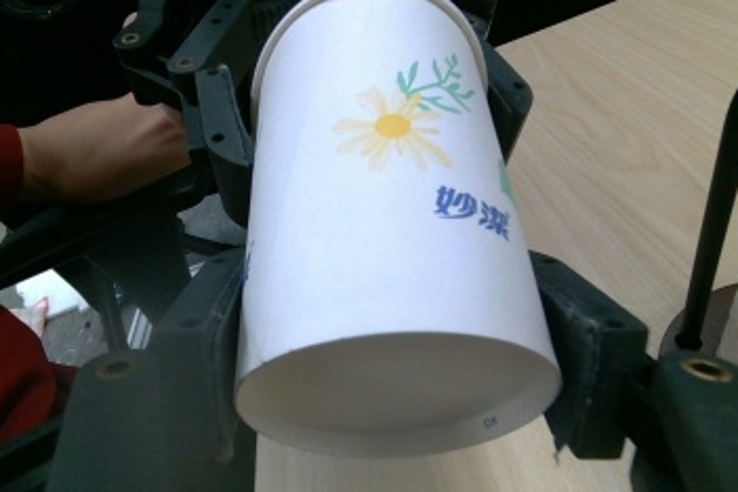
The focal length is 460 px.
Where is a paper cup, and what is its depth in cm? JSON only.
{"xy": [396, 366], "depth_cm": 6.0}
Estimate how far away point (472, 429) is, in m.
0.080
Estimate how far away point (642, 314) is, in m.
0.208
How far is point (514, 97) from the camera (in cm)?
11.7
